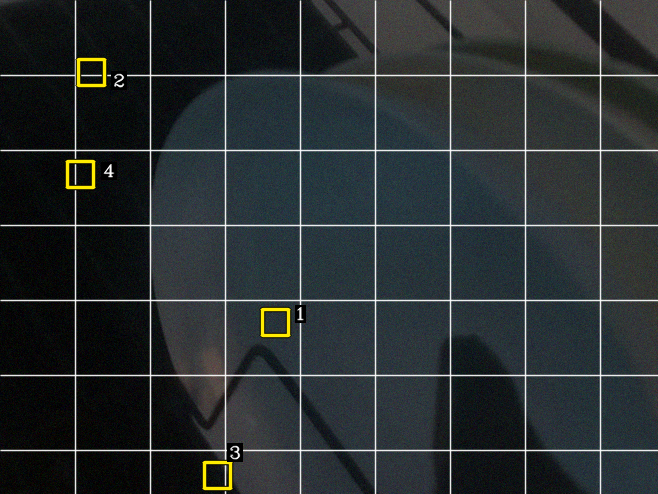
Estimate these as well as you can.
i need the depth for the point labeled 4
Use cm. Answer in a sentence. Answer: The camera sees the point labeled 4 at a depth of 34.0 centimetres.
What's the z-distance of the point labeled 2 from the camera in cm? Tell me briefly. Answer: The depth of the point labeled 2 is 37.4 centimetres.
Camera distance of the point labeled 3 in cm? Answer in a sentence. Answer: Relative to the camera, the point labeled 3 sits at a depth of 28.3 centimetres.
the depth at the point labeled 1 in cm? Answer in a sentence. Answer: The camera's distance to the point labeled 1 comes out to 24.7 centimetres.
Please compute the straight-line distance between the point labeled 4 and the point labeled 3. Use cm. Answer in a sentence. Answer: Measured point to point, the point labeled 4 and the point labeled 3 are 13.8 centimetres apart.
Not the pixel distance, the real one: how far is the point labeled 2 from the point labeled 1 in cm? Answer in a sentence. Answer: The Euclidean distance from the point labeled 2 to the point labeled 1 measures 18.7 centimetres.
